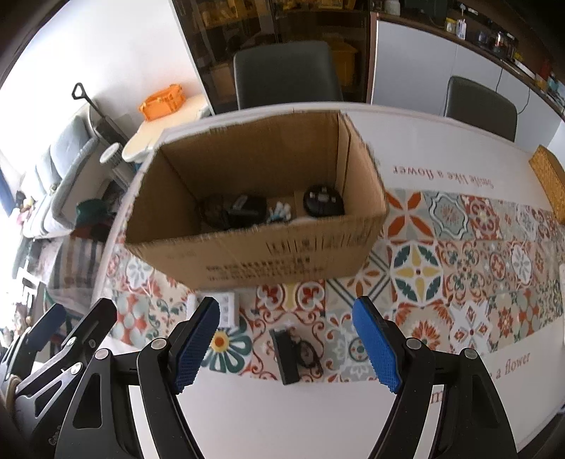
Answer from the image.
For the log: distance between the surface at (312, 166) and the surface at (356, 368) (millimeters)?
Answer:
270 millimeters.
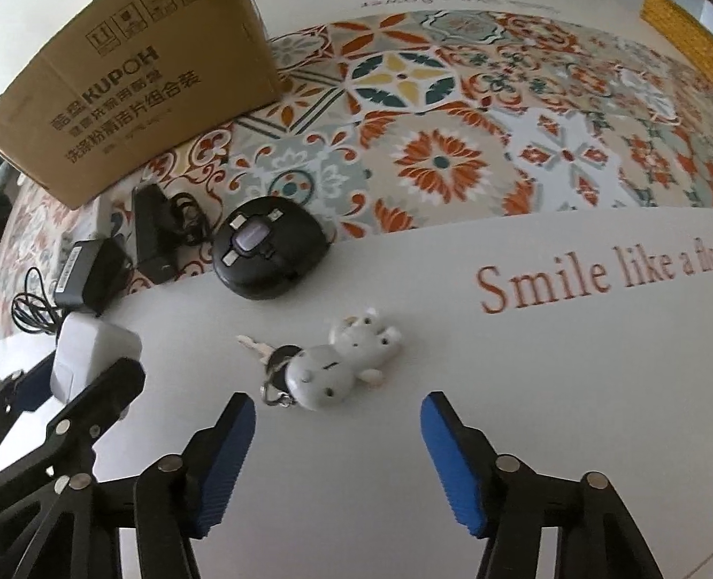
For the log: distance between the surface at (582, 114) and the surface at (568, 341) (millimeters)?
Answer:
184 millimeters.
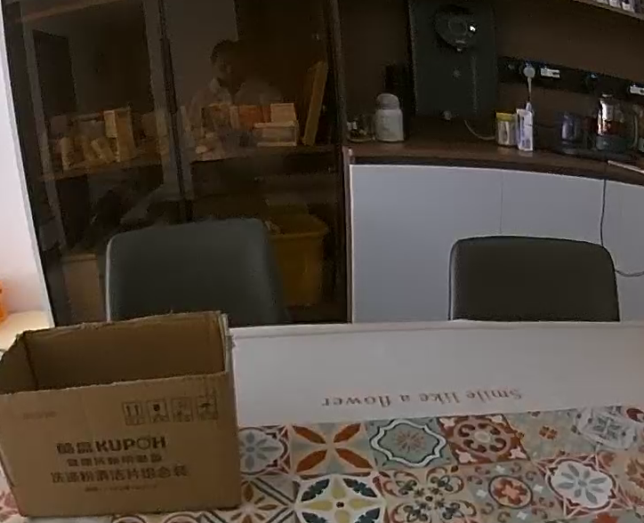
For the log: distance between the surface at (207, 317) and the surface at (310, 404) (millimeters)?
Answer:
198 millimeters.
